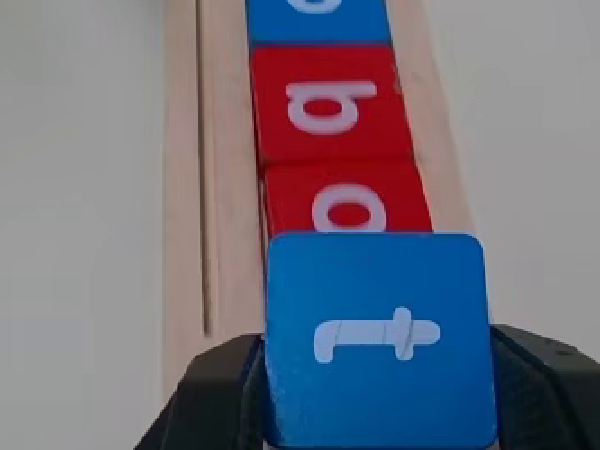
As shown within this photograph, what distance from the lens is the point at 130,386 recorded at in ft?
0.444

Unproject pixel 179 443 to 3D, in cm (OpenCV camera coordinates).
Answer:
(-1.2, 2.2, 7.0)

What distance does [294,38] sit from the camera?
0.539ft

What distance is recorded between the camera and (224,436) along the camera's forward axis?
0.231ft

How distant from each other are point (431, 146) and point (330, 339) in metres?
0.080

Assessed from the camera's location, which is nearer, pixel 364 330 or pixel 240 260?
pixel 364 330

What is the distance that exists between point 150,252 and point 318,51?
0.059m

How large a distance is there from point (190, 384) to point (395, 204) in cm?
7.6

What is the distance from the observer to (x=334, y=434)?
0.089m

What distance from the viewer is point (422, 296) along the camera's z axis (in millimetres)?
100

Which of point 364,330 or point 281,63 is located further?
point 281,63

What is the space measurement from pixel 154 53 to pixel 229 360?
4.31 inches

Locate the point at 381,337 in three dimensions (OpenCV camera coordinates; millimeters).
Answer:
(11, 15, 96)

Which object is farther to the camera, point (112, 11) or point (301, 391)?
point (112, 11)

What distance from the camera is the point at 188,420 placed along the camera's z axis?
0.073 m

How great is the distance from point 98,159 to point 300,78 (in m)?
0.048

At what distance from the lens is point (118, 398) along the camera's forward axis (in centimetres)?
13.4

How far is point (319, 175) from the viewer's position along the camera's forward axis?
146 mm

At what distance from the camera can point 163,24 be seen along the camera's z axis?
0.180 meters

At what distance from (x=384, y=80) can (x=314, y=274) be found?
7.3 cm

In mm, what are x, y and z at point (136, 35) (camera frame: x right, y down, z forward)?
(-40, -46, 178)
